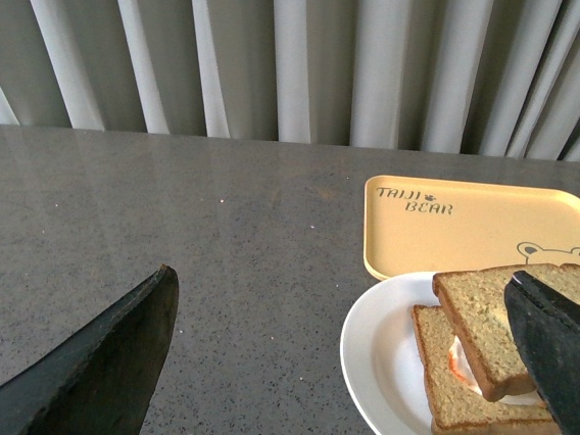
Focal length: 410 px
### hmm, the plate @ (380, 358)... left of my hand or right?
Confirmed: right.

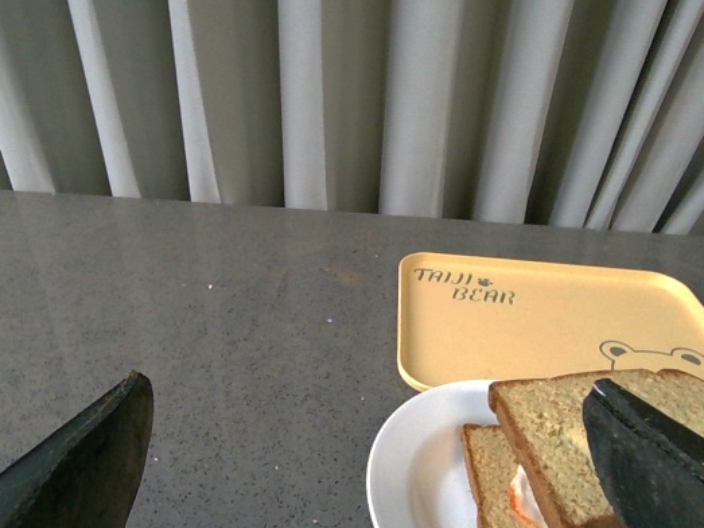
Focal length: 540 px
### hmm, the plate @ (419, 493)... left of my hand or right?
Confirmed: right.

